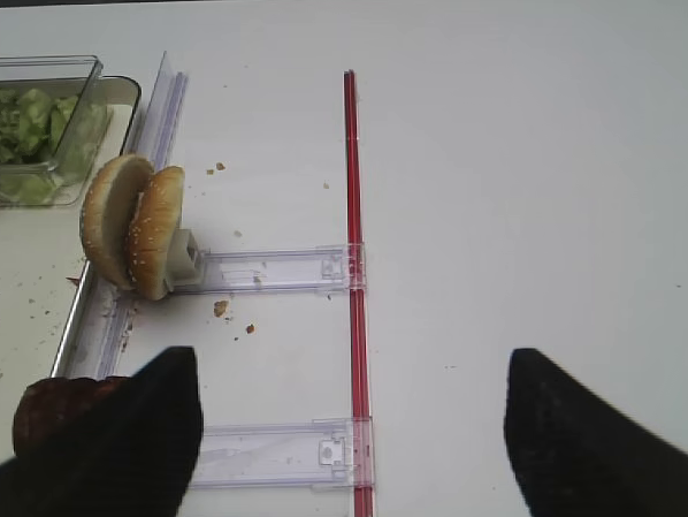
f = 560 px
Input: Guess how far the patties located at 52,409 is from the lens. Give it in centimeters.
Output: Roughly 29.7 centimeters from the viewpoint.
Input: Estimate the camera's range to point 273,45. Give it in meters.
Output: Somewhere near 0.575 meters.
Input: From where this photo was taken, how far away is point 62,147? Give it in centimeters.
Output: 43.8 centimeters or so.
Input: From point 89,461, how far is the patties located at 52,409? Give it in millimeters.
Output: Around 253 millimeters, point to point.
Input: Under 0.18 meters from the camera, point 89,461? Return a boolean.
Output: True
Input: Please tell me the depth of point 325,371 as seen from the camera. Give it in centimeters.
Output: The depth is 36.7 centimeters.
